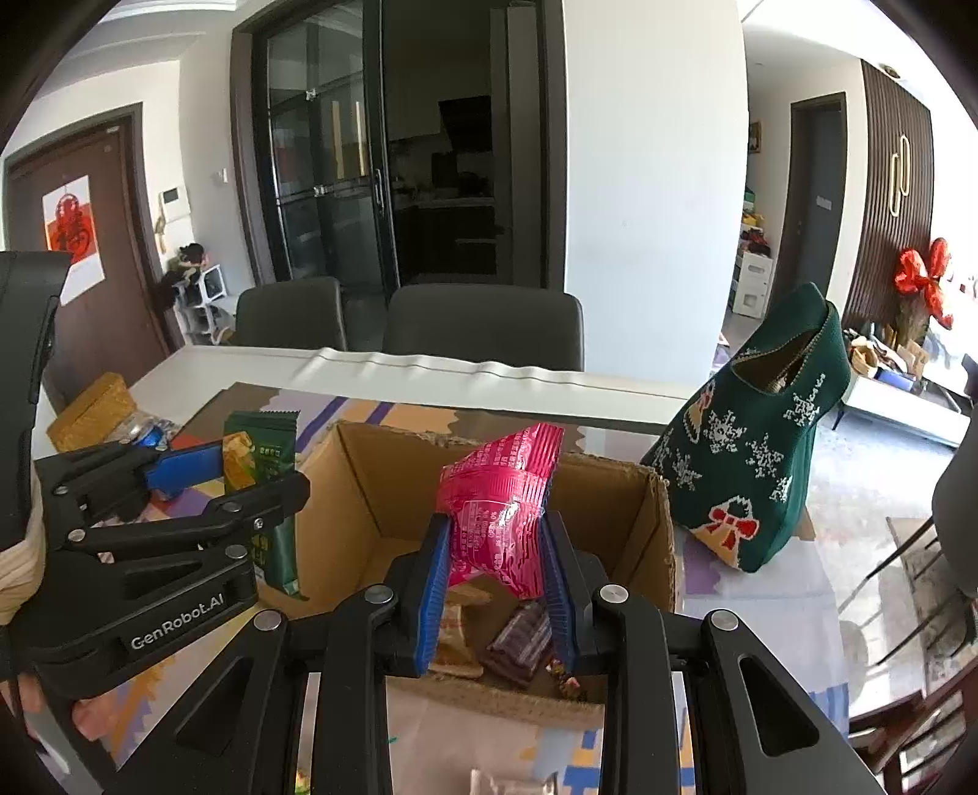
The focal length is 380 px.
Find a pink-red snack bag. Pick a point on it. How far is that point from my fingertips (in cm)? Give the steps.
Where the fingertips would meet: at (497, 524), depth ≈ 12.9 cm
Pink-red snack bag: at (494, 492), depth ≈ 12.3 cm
Ahead = object depth - fingertip depth = 12.3 - 12.9 = -0.6 cm
Right of the fingertips ≈ -0.1 cm
Down from the fingertips ≈ -1.3 cm
Total distance = sqrt(ahead^2 + right^2 + down^2) = sqrt((-0.6)^2 + (-0.1)^2 + (-1.3)^2) = 1.4 cm
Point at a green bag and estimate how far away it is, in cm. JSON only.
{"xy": [735, 457], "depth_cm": 26.4}
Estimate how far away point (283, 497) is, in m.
0.132
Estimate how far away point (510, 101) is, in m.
1.035
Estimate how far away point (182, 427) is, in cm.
51.9
